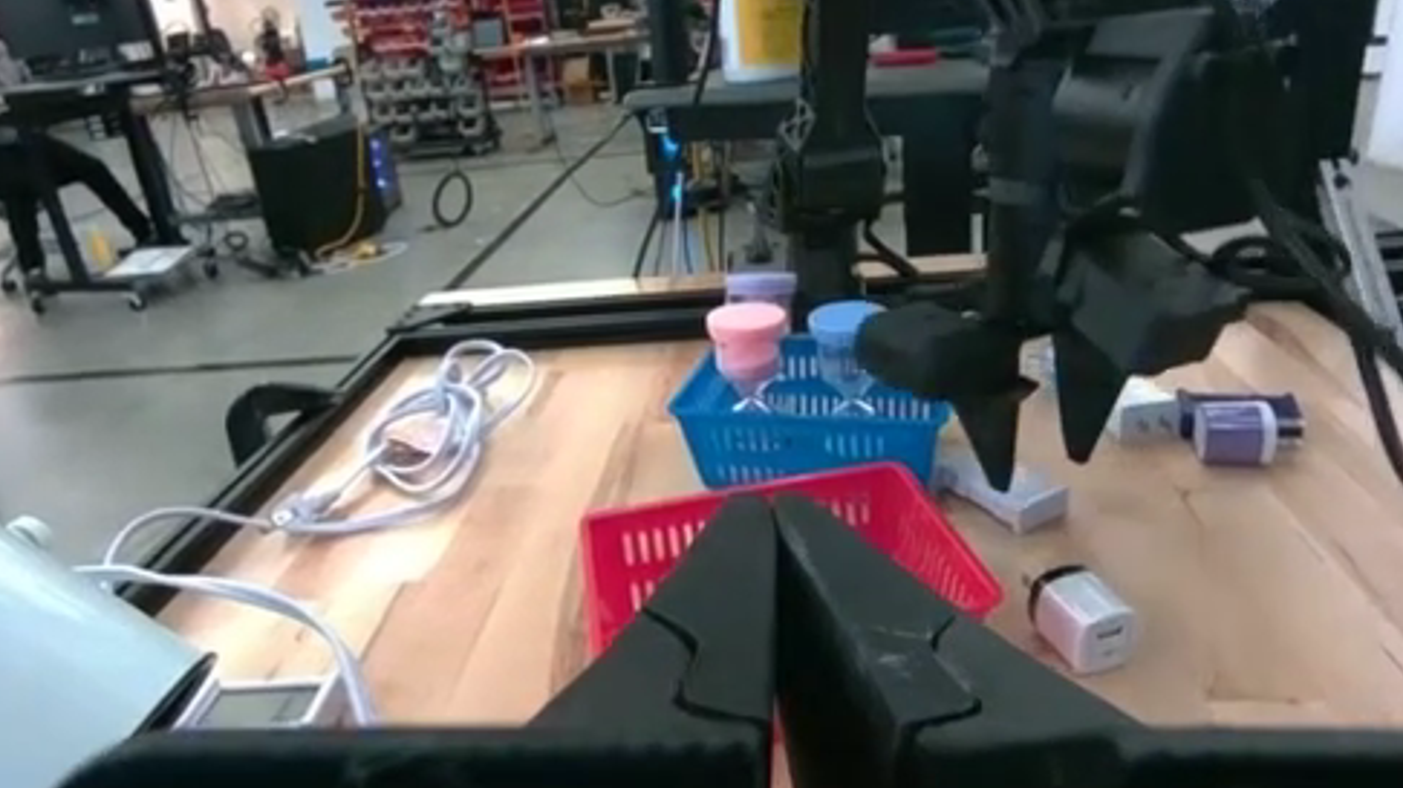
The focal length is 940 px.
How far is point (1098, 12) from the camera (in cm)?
35.5
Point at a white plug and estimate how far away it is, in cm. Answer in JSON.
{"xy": [1023, 506], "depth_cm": 46.9}
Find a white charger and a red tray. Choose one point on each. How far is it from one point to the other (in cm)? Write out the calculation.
White charger: at (1081, 619), depth ≈ 36.9 cm
Red tray: at (639, 535), depth ≈ 42.5 cm
Difference in the image plane ≈ 18.0 cm
Depth difference = 42.5 - 36.9 = 5.6 cm
Distance = sqrt(difference in the image plane^2 + depth difference^2) = sqrt(18.0^2 + 5.6^2) = 18.9 cm
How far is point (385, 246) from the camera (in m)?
4.293
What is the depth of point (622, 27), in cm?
490.1
